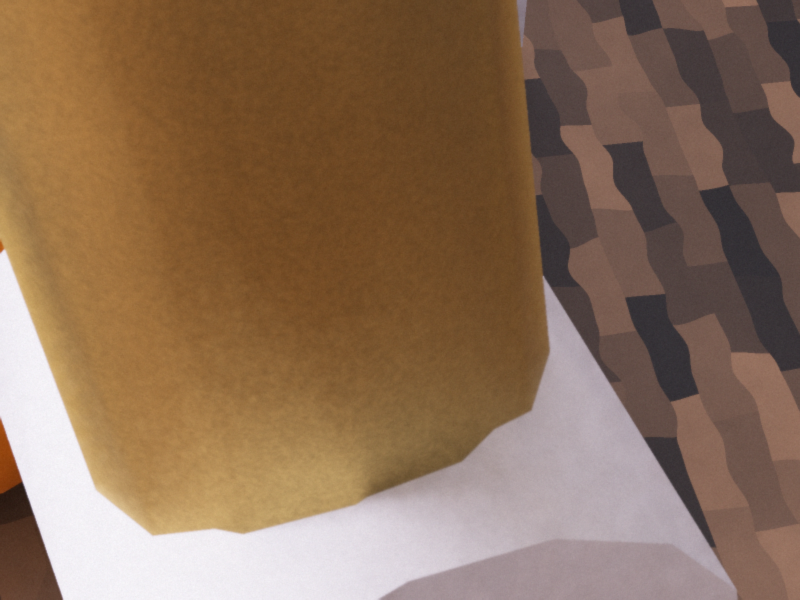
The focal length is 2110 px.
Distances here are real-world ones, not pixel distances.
The estimated distance from the spot at [35, 538] to the spot at [310, 350] is 26.1 cm.
Of the spot at [310, 350] and the spot at [557, 320], the one sitting further away is the spot at [557, 320].
The 3D distance between the spot at [5, 381] and the spot at [477, 513] comes to 9.2 cm.
A string stretched from the spot at [557, 320] to the spot at [411, 82] would measure 9.5 cm.
Along the camera's viewing axis, the spot at [56, 596] is 47.1 cm out.
Measured from the camera, the spot at [411, 82] is 21.6 cm away.
